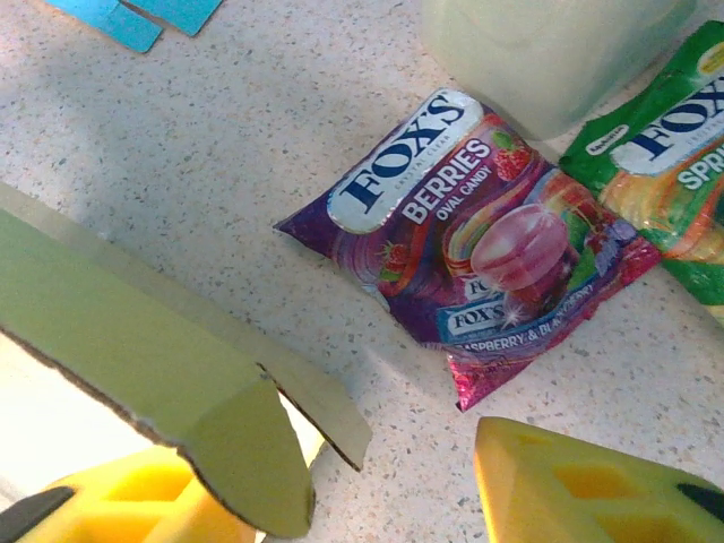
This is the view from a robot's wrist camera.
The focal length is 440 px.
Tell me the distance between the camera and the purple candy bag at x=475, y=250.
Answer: 0.205 m
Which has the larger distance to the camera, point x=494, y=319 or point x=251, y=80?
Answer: Point x=251, y=80
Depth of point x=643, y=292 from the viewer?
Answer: 0.232 m
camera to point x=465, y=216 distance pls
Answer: 0.200 m
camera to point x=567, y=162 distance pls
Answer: 0.248 m
